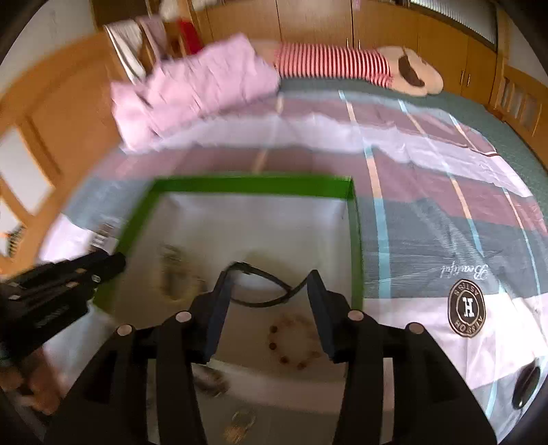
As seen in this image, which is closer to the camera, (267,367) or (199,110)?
(267,367)

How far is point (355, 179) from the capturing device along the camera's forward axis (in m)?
0.321

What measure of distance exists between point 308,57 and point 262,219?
84.5cm

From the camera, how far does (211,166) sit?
0.392 metres

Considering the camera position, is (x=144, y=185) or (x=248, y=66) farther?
(x=248, y=66)

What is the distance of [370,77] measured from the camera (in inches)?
26.72

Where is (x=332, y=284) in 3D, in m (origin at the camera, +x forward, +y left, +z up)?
(0.223, -0.069, -0.069)

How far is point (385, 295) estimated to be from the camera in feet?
0.671

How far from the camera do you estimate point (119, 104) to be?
464 mm

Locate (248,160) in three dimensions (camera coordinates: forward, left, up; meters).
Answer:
(0.389, 0.042, 0.120)

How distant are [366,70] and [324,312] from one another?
0.993m

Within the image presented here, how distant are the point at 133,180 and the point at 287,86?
0.622 metres

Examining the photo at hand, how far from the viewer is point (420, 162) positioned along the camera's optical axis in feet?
1.100

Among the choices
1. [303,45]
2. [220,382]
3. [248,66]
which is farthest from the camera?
[303,45]

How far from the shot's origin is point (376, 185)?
307 millimetres

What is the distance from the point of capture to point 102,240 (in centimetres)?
31.0

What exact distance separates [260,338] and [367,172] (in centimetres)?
30.1

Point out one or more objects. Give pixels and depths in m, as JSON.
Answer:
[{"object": "green-rimmed box", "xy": [253, 185], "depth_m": 0.256}]
